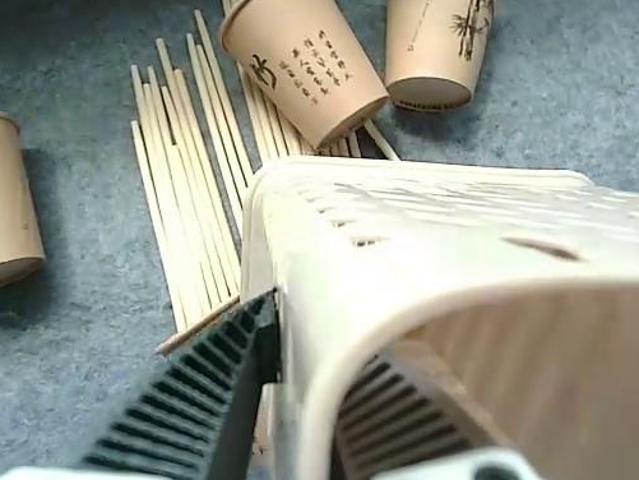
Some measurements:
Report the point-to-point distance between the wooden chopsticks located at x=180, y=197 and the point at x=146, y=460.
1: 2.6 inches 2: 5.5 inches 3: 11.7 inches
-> 3
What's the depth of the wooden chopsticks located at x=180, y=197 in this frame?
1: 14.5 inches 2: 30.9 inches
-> 1
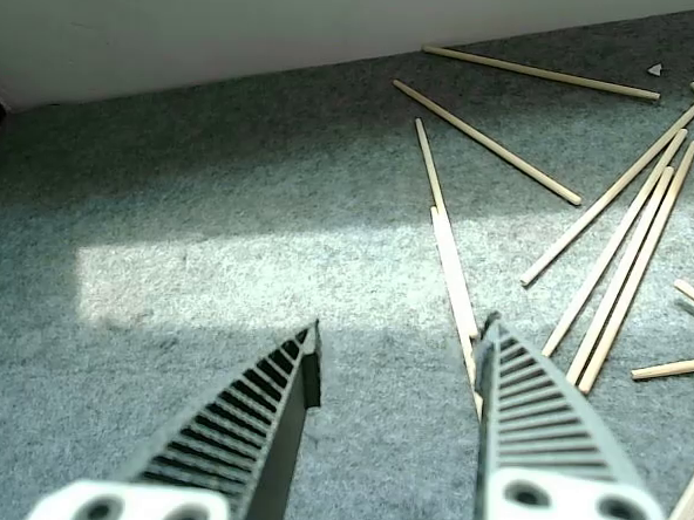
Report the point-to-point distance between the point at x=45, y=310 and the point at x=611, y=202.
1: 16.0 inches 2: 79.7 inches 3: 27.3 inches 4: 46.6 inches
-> 1
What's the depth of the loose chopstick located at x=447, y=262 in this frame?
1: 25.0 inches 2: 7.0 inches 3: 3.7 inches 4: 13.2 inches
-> 4
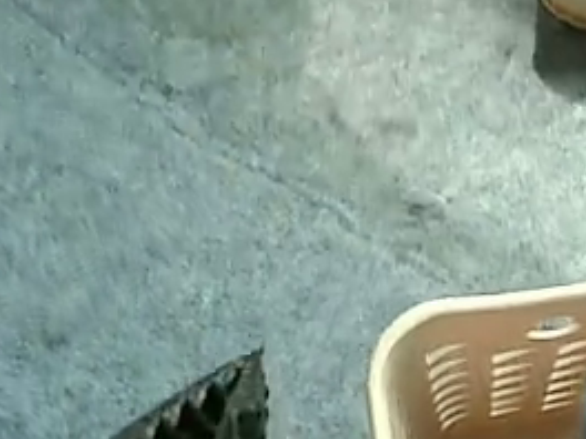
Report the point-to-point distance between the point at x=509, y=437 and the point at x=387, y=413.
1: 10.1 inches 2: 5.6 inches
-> 2
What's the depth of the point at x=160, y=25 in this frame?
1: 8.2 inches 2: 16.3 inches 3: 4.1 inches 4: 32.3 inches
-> 2
